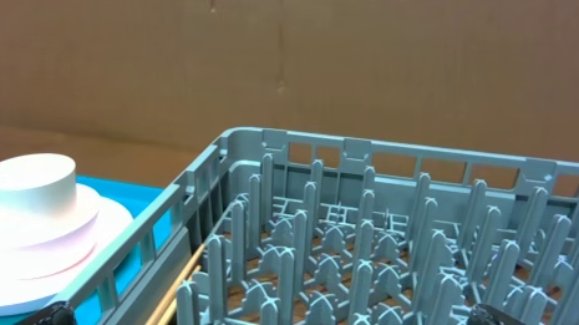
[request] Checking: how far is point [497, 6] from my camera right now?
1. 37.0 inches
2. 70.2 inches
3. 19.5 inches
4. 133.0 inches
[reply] 3
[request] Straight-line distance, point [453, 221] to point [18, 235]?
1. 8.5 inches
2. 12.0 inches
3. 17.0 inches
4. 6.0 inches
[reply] 3
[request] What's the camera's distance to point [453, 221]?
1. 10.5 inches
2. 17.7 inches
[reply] 2
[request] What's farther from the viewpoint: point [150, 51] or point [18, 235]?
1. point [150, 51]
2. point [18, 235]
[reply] 1
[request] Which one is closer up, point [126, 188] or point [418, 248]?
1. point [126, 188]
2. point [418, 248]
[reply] 2
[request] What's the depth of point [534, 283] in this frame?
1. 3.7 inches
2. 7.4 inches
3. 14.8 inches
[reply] 3
